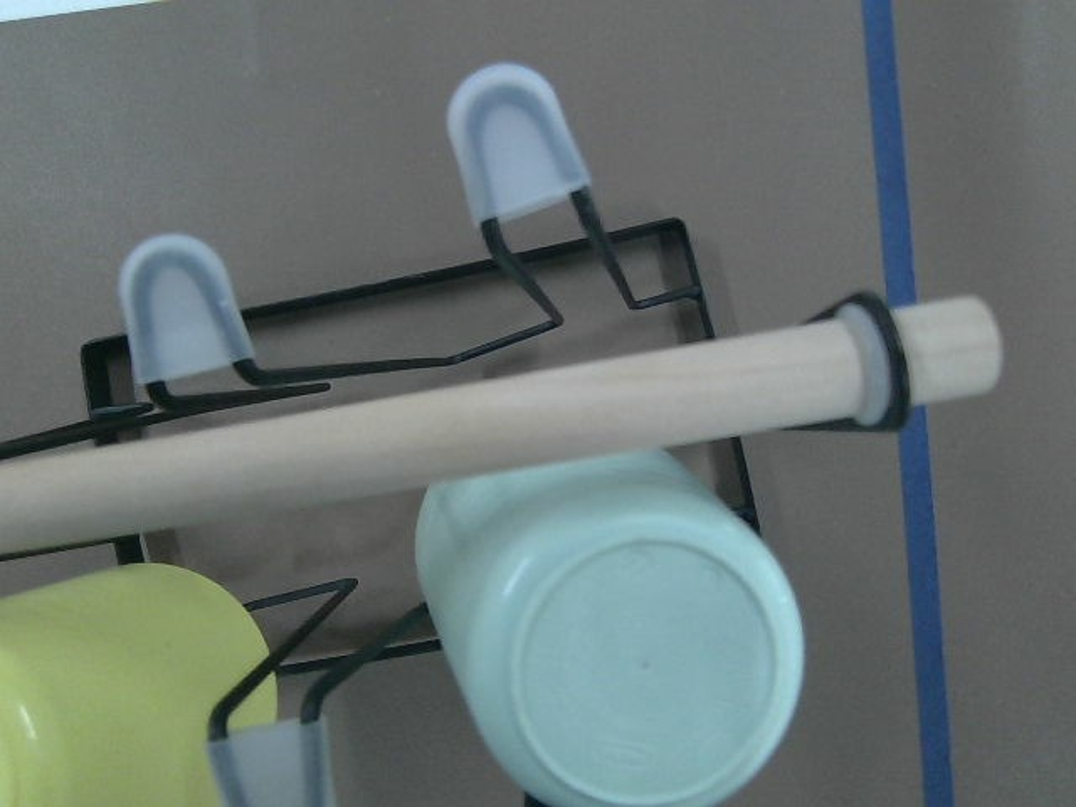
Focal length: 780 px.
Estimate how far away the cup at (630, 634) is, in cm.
13.0
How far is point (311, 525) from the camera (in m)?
0.29
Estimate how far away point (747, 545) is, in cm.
12.1
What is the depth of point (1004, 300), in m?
0.28
